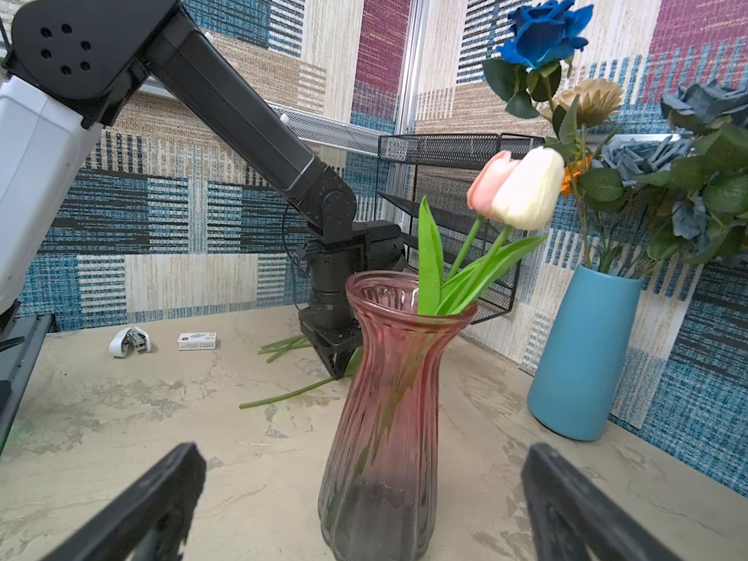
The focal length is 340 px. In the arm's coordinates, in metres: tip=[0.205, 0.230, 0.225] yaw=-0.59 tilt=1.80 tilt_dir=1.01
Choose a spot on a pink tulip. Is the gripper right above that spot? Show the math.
Pink tulip: at (476, 201)
Going straight down, the gripper lands: below the picture
Error right in the picture ≈ 0.078 m
Error up in the picture ≈ 0.173 m
Picture right, in the arm's axes = (cos(yaw), sin(yaw)) = (cos(-0.59), sin(-0.59)) = (0.831, -0.556)
Picture up, in the arm's axes = (-sin(yaw), cos(yaw)) = (0.556, 0.831)
Move = error right * picture right + error up * picture up = 0.078 * (0.831, -0.556) + 0.173 * (0.556, 0.831) = (0.161, 0.100) m
Target = tip + move = (0.205, 0.230) + (0.161, 0.100) = (0.366, 0.330) m
Distance to move = sqrt(0.161^2 + 0.100^2) = 0.190 m
Lined up (within 0.02 m)? 0.190 >= 0.02, so no
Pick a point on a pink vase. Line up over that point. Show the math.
Pink vase: at (380, 481)
Going straight down, the gripper lands: below the picture
Error right in the picture ≈ 0.032 m
Error up in the picture ≈ 0.132 m
Picture right, in the arm's axes = (cos(yaw), sin(yaw)) = (cos(-0.59), sin(-0.59)) = (0.831, -0.556)
Picture up, in the arm's axes = (-sin(yaw), cos(yaw)) = (0.556, 0.831)
Move = error right * picture right + error up * picture up = 0.032 * (0.831, -0.556) + 0.132 * (0.556, 0.831) = (0.100, 0.092) m
Target = tip + move = (0.205, 0.230) + (0.100, 0.092) = (0.305, 0.322) m
Distance to move = sqrt(0.100^2 + 0.092^2) = 0.136 m
Lined up to begin with (within 0.02 m)? 0.136 >= 0.02, so no
